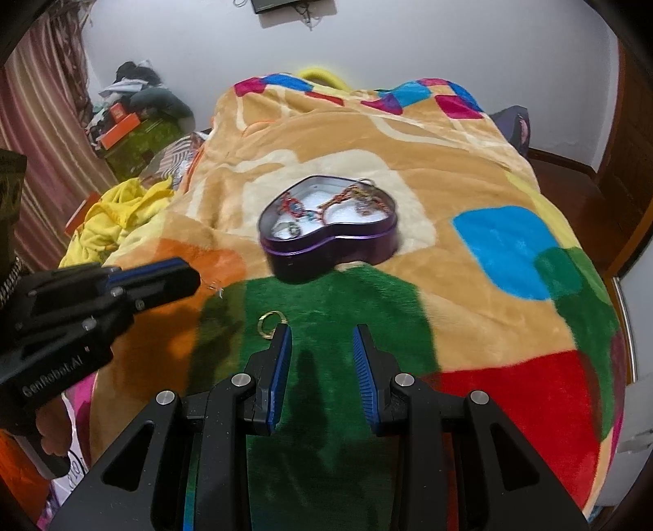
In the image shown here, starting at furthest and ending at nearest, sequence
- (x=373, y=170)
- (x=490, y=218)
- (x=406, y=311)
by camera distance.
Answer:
(x=373, y=170), (x=490, y=218), (x=406, y=311)

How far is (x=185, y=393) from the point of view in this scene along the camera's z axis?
0.13 meters

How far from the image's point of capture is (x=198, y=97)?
1.25m

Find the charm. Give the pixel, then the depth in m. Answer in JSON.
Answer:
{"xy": [216, 288], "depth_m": 0.184}

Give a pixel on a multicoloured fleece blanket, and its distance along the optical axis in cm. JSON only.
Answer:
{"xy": [449, 172], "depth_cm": 22.2}

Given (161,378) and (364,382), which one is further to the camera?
(161,378)

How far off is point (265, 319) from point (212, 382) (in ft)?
0.18

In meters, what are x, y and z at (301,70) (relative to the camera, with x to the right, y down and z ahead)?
(-0.094, -1.112, 1.075)

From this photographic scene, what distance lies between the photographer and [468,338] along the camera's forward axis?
11.5 centimetres

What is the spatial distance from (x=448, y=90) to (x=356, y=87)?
2.750 ft

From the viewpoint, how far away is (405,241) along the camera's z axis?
0.595ft

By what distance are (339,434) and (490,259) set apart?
150 mm

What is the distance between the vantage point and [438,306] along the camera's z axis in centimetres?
12.9

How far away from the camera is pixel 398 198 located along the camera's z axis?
0.21m

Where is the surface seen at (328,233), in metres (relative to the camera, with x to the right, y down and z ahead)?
(0.007, -0.023, 0.158)

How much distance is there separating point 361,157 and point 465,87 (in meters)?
1.35

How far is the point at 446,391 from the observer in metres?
0.11

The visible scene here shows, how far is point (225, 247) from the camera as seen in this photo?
215 millimetres
